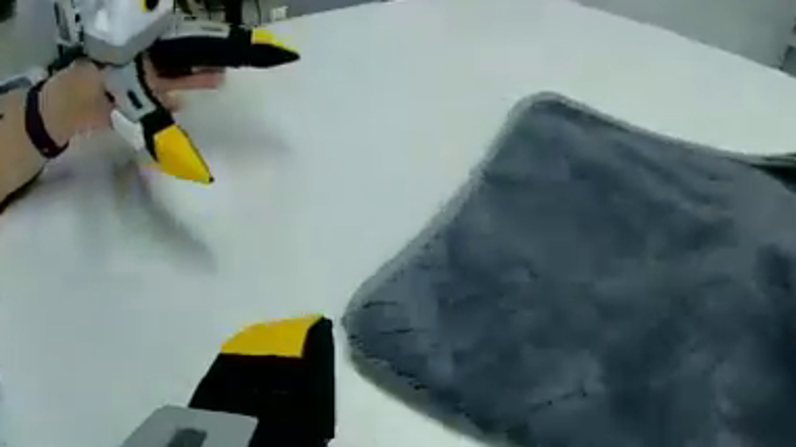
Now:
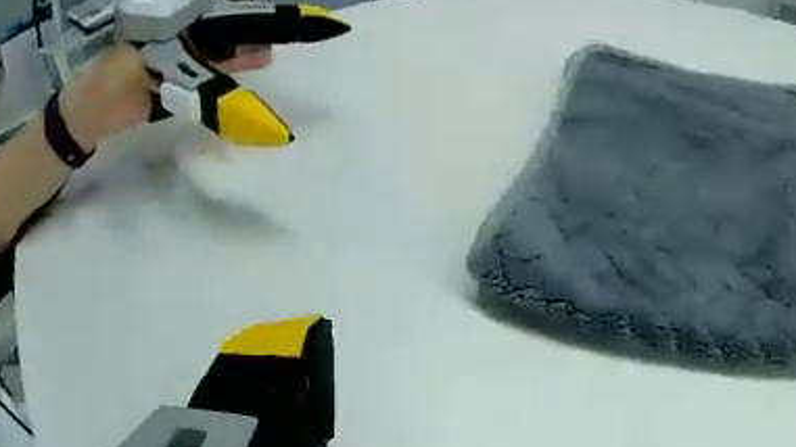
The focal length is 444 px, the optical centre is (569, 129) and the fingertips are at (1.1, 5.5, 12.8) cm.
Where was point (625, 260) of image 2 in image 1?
[492, 343]
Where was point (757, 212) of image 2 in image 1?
[654, 307]
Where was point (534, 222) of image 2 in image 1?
[413, 292]
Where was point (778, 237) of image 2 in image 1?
[663, 340]
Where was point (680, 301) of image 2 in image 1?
[530, 396]
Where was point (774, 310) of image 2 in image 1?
[618, 423]
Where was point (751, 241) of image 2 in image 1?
[634, 340]
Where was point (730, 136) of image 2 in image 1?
[657, 214]
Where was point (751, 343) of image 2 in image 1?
out of view
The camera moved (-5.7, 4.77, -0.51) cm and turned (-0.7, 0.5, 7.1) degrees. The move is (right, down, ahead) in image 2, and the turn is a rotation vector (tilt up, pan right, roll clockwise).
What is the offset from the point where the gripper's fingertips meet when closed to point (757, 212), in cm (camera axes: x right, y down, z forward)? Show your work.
Same point in image 1: (654, 307)
Lens distortion: too large to triangulate
Estimated depth ≈ 25.5 cm
Right of the camera ≈ 11.7 cm
Down from the camera ≈ 5.1 cm
From the fingertips = (right, down, depth) − fingertips = (11.7, 5.1, 25.5) − (1.1, 5.5, 12.8) = (10.6, -0.4, 12.7) cm
Is that point where the fingertips would close? no
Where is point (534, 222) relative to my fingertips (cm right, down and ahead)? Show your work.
Same point in image 1: (413, 292)
Lens distortion: too large to triangulate
Estimated depth ≈ 22.3 cm
Right of the camera = (x − centre x) × depth ÷ focal length = (534 − 569) × 22.3 ÷ 444 = -1.8 cm
Down from the camera = (y − centre y) × depth ÷ focal length = (222 − 129) × 22.3 ÷ 444 = 4.7 cm
From the fingertips = (right, down, depth) − fingertips = (-1.8, 4.7, 22.3) − (1.1, 5.5, 12.8) = (-2.9, -0.8, 9.5) cm
Is that point where the fingertips would close? no
